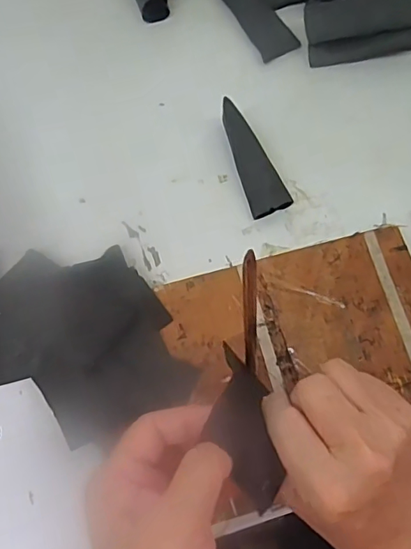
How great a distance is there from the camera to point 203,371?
1.263ft

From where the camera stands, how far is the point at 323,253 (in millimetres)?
414

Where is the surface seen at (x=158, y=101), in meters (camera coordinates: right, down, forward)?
(-0.045, -0.167, 0.488)

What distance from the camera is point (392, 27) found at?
45.9 centimetres

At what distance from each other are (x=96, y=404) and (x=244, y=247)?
174mm

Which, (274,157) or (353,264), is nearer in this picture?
(353,264)

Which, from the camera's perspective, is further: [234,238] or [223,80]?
[223,80]

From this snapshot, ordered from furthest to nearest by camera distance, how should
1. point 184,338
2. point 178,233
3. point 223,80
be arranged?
point 223,80
point 178,233
point 184,338

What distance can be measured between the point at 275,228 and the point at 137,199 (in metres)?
0.126

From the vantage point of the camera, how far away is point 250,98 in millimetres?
479

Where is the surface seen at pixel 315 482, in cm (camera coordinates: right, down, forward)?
(4.9, 9.3, 22.6)

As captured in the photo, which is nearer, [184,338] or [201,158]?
[184,338]

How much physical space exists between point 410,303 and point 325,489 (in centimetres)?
21.6

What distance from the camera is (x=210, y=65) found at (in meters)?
0.492

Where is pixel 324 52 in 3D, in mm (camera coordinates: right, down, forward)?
(116, -216, 484)

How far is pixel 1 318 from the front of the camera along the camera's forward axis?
0.413 m

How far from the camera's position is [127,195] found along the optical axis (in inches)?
17.99

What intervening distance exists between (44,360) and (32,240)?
10.7 centimetres

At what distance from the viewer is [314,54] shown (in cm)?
48.8

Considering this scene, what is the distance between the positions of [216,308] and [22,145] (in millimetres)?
250

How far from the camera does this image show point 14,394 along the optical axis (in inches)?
15.79

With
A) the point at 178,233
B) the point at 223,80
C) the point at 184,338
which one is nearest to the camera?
the point at 184,338

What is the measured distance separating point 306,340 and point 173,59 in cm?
30.6
